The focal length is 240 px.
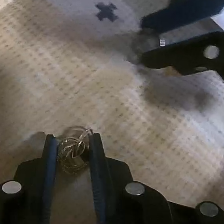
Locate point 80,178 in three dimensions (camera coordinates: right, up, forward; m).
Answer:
(-0.015, -0.034, 0.118)

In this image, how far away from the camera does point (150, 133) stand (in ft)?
0.429

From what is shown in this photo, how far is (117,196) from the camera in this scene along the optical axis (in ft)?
0.262

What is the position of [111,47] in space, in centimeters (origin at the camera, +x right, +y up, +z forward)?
(0.0, 3.8, 14.1)

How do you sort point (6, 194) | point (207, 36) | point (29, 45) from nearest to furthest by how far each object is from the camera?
1. point (6, 194)
2. point (207, 36)
3. point (29, 45)

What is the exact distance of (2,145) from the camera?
11.5 centimetres

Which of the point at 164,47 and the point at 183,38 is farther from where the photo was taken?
the point at 183,38

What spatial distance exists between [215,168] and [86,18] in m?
0.120

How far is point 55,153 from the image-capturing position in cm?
10.4

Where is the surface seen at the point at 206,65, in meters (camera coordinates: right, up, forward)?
(0.048, 0.022, 0.114)

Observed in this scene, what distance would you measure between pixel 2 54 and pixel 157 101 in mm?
93

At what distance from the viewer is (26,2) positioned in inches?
5.51

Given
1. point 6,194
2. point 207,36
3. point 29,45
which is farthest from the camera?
point 29,45

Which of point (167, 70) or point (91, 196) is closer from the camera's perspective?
point (91, 196)

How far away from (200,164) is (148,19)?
91mm

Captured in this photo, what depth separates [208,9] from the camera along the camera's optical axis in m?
0.121

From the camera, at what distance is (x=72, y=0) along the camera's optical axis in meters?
0.146

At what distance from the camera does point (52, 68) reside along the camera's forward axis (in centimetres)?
13.1

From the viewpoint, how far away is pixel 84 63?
13.5 cm

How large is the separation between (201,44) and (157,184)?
0.075 m

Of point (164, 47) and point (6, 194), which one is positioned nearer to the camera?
point (6, 194)
